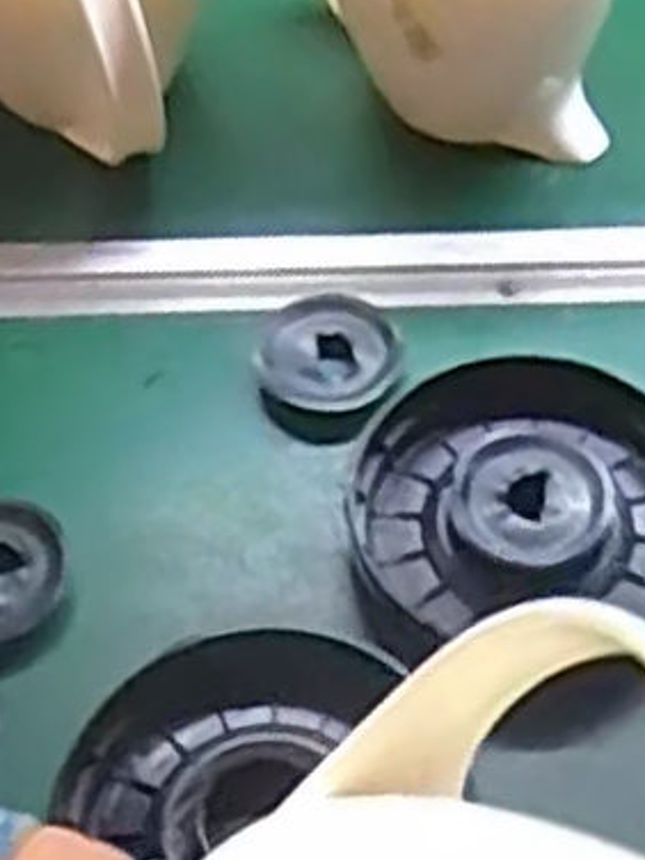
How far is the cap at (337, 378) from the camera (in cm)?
66.5
